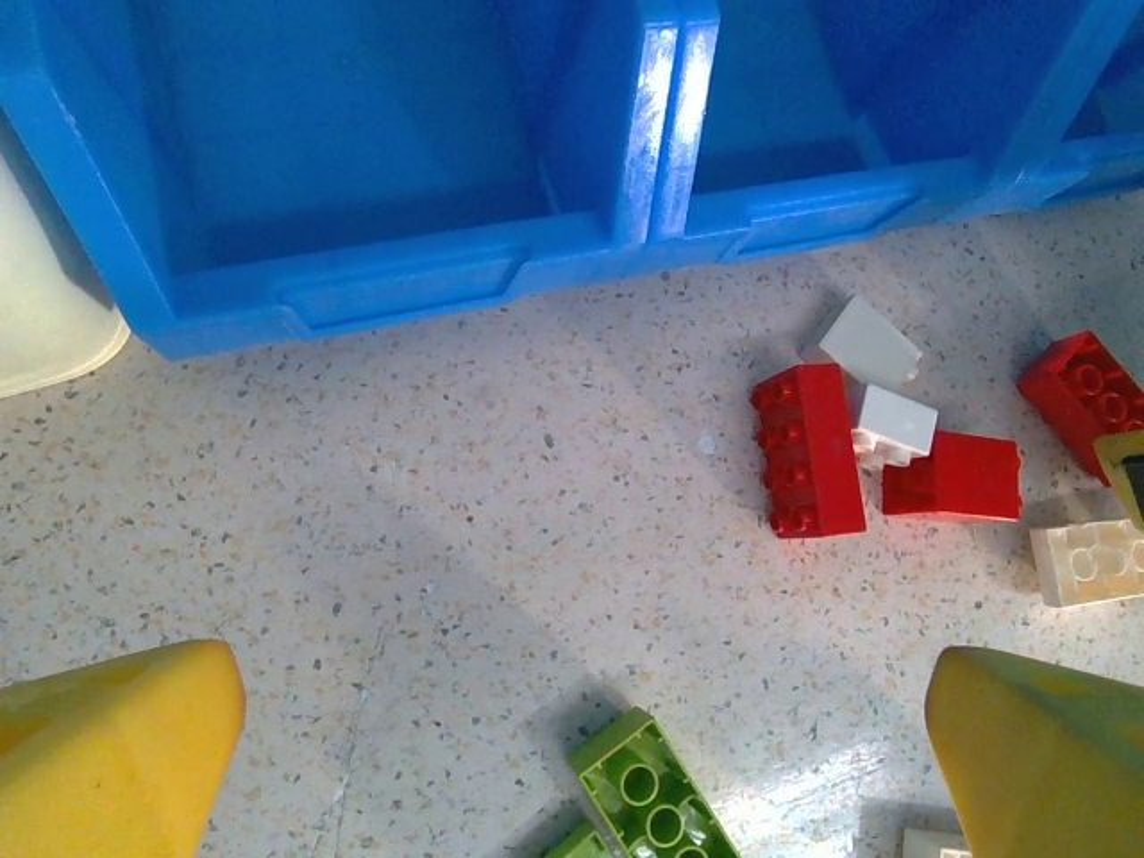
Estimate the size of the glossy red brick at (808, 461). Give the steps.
Actual size ~ 6.2 cm
Edges: (793, 367), (820, 535)
Apparent size = sqrt((820 - 793)**2 + (535 - 367)**2) = 170 px
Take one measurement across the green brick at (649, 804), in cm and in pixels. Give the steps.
Actual size ~ 3.0 cm
Edges: (611, 828), (690, 779)
Apparent size = sqrt((690 - 611)**2 + (828 - 779)**2) = 93 px
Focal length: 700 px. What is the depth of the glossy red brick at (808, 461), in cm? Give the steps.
Depth = focal length * actual size / apparent size = 700 * 6.2 / 170 = 25.5 cm
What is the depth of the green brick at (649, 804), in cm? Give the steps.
Depth = focal length * actual size / apparent size = 700 * 3.0 / 93 = 22.6 cm
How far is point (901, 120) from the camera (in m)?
0.293
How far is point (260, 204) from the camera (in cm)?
25.0
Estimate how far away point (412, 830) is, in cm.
22.9
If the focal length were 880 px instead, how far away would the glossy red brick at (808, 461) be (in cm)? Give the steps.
Depth = focal length * actual size / apparent size = 880 * 6.2 / 170 = 32.1 cm
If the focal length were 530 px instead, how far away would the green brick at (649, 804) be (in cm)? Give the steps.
Depth = focal length * actual size / apparent size = 530 * 3.0 / 93 = 17.1 cm
